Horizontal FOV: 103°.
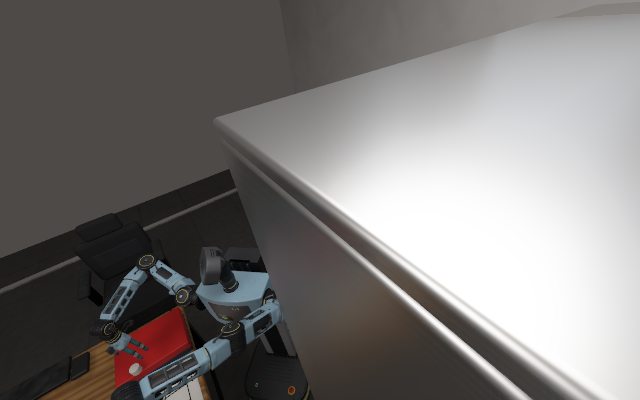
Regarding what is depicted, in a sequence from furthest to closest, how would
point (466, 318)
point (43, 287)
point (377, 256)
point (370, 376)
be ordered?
point (43, 287)
point (370, 376)
point (377, 256)
point (466, 318)

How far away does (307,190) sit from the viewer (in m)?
0.220

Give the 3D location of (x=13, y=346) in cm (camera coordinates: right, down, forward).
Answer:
(-285.1, 136.3, 238.5)

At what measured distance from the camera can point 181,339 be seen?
135.9cm

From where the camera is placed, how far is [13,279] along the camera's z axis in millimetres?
3077

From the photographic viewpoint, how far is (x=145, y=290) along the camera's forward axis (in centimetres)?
166.0

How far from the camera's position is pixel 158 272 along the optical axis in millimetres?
1251

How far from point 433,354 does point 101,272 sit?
2.868 metres

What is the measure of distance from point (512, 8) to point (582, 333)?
2064 millimetres

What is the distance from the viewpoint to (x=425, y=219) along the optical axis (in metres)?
0.172

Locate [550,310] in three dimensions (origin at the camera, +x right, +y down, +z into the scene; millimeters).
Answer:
(105, 50, 117)

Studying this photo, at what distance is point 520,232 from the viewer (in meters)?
0.154

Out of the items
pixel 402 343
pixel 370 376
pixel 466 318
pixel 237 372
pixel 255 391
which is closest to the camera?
pixel 466 318

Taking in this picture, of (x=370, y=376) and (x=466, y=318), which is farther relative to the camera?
(x=370, y=376)

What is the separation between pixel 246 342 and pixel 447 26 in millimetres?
2258

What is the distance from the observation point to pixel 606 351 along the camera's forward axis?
102 mm

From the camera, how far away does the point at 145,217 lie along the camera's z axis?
3.802 meters

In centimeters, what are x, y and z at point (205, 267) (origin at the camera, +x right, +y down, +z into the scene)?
(-43.5, 25.6, 97.4)

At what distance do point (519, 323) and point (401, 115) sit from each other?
26.8 cm

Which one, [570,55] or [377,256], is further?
[570,55]

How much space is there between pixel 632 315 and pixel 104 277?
117.79 inches

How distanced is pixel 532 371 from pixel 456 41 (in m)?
2.234

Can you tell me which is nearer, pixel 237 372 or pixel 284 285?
pixel 284 285
